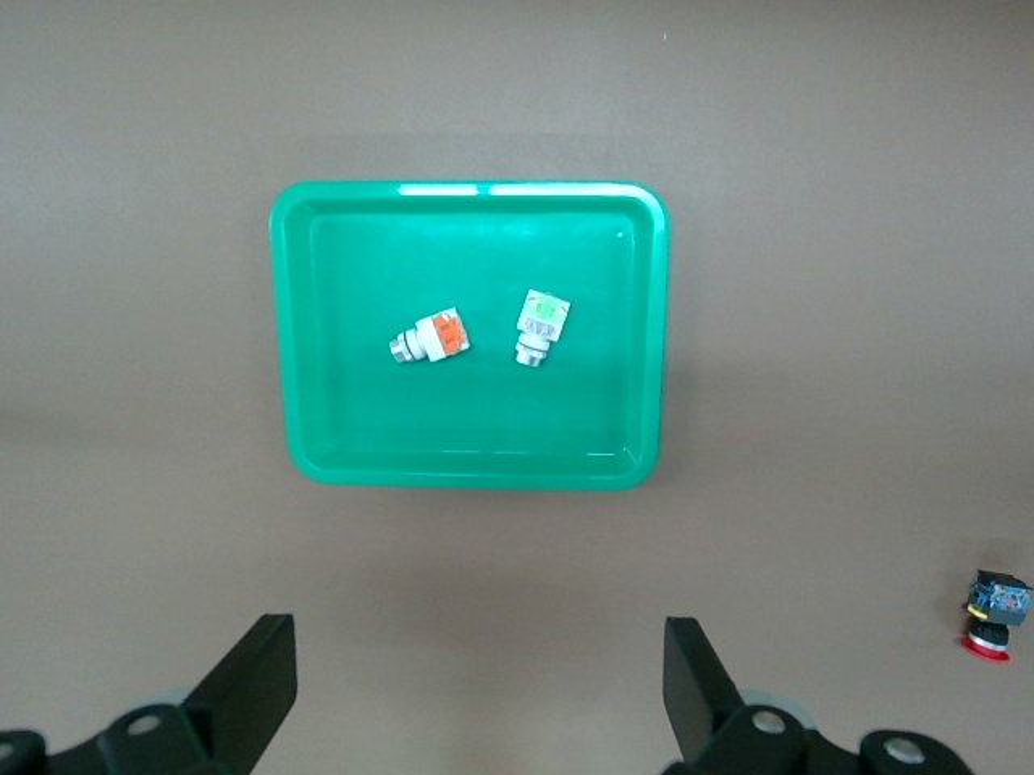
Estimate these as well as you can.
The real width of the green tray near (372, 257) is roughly 0.33 m.
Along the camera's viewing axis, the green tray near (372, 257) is 0.55 m out.
